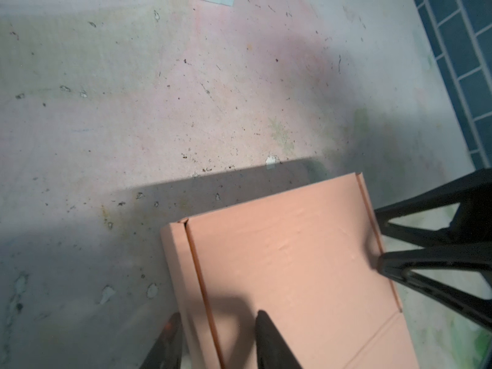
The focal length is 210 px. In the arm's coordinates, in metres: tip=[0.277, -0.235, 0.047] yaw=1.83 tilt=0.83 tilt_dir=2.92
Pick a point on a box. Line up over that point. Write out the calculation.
Box: pixel (281, 254)
Where the gripper would land: (215, 321)
Offset right in the image ≈ 0.038 m
Offset up in the image ≈ 0.028 m
Image right, in the arm's axes = (cos(yaw), sin(yaw)) = (cos(1.83), sin(1.83)) = (-0.256, 0.967)
Image up, in the arm's axes = (-sin(yaw), cos(yaw)) = (-0.967, -0.256)
Move = offset right * image right + offset up * image up = 0.038 * (-0.256, 0.967) + 0.028 * (-0.967, -0.256) = (-0.037, 0.030) m
Target = tip + move = (0.277, -0.235) + (-0.037, 0.030) = (0.240, -0.205) m
Distance to move = sqrt((-0.037)^2 + 0.030^2) = 0.048 m
Lined up before the move (within 0.02 m)? 0.048 >= 0.02, so no
